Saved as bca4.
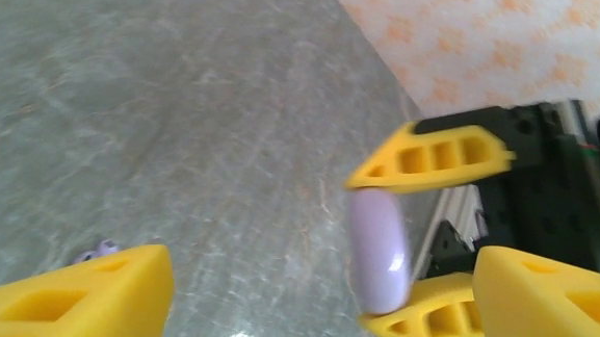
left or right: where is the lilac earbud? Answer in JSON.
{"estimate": "left"}
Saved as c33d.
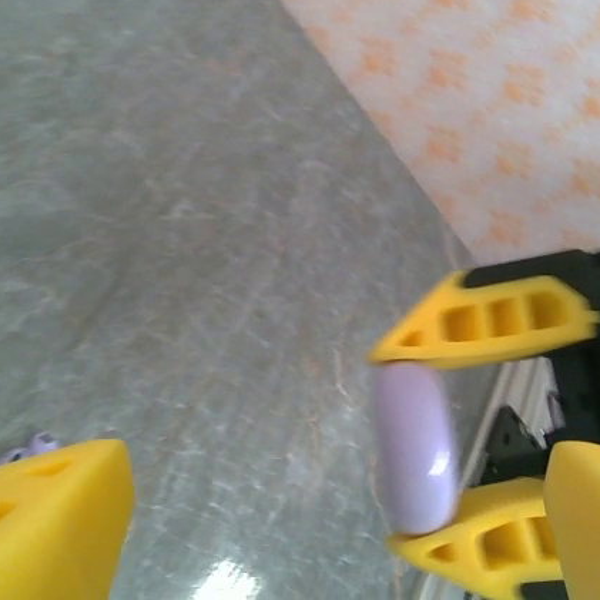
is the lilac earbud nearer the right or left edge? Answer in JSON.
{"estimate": "left"}
